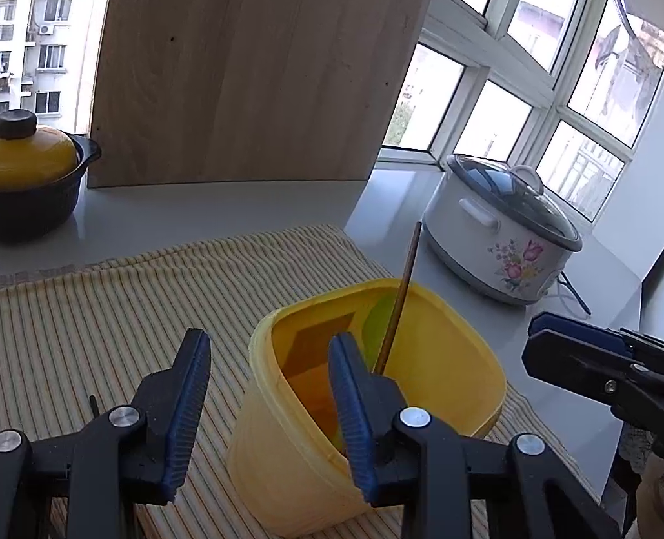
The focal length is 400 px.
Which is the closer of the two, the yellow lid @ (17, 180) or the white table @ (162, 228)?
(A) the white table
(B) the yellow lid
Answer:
B
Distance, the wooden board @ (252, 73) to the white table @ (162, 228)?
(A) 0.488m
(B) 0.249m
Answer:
B
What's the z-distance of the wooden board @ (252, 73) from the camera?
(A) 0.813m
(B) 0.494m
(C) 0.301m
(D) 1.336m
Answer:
B
